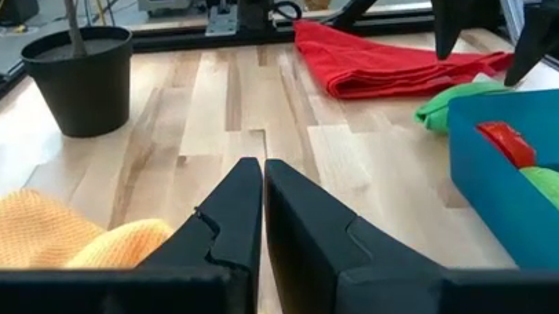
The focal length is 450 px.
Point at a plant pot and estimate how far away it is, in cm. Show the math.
Pixel: (84, 81)
Edges: (36, 81), (130, 81)
Apparent span = 130 − 36 = 94 px
True span ≈ 9.9 cm
Depth = focal length × true span / apparent span = 450 × 9.9 / 94 = 47.4 cm
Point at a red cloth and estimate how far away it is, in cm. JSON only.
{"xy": [362, 68], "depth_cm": 57.4}
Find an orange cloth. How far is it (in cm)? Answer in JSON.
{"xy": [14, 232], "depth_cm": 31.9}
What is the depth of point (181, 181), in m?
0.41
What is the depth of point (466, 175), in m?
0.35
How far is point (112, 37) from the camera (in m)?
0.55
